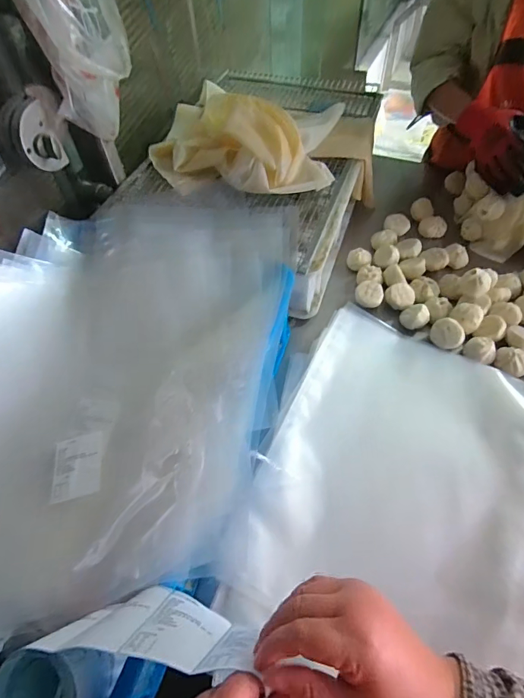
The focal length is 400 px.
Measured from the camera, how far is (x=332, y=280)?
0.766m

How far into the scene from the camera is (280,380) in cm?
64.2

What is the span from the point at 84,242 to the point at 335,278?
17.88 inches

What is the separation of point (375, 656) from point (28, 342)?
562 millimetres

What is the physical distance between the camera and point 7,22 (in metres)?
0.612

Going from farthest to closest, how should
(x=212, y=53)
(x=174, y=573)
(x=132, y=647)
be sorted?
(x=212, y=53) → (x=174, y=573) → (x=132, y=647)

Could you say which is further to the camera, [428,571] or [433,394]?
[433,394]

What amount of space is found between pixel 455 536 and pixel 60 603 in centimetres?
45.5

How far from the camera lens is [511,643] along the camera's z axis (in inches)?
16.97

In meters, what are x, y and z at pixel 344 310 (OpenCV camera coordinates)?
(0.142, -0.067, 0.692)

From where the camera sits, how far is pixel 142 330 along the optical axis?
0.593 meters

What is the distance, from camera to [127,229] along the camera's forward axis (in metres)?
0.658

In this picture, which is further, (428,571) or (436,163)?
(436,163)

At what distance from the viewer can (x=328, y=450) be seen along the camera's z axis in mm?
574

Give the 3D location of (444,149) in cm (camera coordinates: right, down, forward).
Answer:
(43.5, -47.5, 95.7)

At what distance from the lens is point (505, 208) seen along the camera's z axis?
0.746m

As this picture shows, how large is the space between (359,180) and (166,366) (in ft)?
1.857

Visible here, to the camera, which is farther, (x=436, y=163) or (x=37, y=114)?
(x=436, y=163)

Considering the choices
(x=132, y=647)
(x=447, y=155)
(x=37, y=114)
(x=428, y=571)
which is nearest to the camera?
(x=132, y=647)

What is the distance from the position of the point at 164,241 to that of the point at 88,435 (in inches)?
12.57

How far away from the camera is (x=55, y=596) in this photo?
0.408 m

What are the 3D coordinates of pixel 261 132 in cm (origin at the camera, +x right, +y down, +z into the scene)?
(-0.2, -38.8, 72.0)

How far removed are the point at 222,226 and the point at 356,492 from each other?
0.449 m
